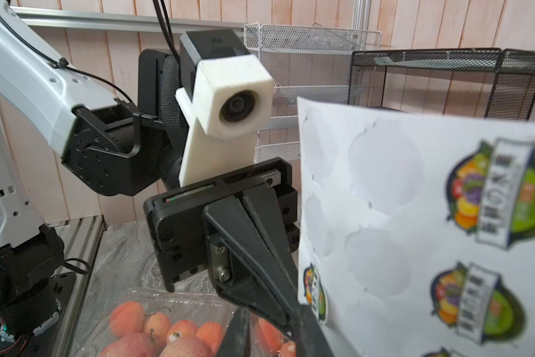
<question>What does the arm have to do, in the gripper's frame, to bring its fingertips to the curled white sticker sheet seen at (x=448, y=212), in mm?</question>
<answer>right: 37 millimetres; up: 52 millimetres; back: 13 millimetres</answer>
